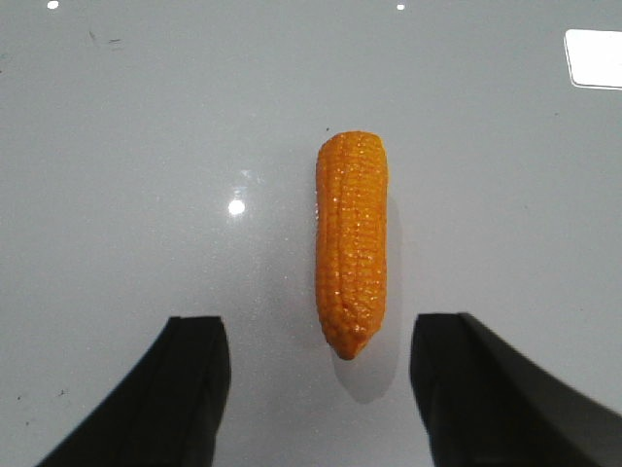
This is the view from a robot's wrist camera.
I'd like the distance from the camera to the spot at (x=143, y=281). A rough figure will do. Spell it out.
twenty-nine centimetres
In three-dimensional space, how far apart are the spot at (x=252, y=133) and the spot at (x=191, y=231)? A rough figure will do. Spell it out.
nine centimetres
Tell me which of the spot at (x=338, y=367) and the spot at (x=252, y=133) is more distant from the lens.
the spot at (x=252, y=133)
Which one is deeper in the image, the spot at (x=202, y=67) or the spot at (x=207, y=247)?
the spot at (x=202, y=67)
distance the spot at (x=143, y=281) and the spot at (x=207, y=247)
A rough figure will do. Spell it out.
four centimetres
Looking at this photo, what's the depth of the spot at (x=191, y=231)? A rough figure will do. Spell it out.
thirty-one centimetres
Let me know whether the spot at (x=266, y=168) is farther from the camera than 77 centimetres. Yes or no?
no
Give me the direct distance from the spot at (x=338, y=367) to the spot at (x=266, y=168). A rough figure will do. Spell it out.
fourteen centimetres
